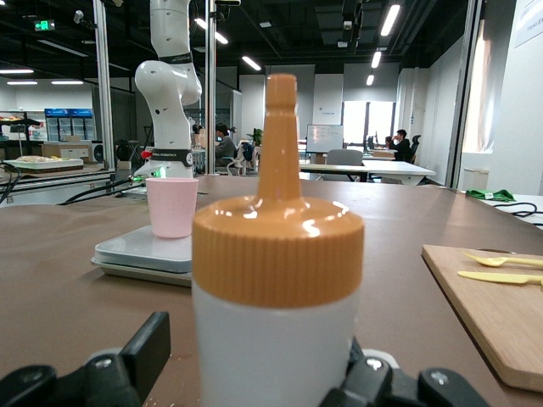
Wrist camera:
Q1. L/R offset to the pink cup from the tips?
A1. Left: 12.8 centimeters.

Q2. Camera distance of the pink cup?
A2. 45.2 centimeters.

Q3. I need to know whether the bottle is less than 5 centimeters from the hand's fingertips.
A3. Nope.

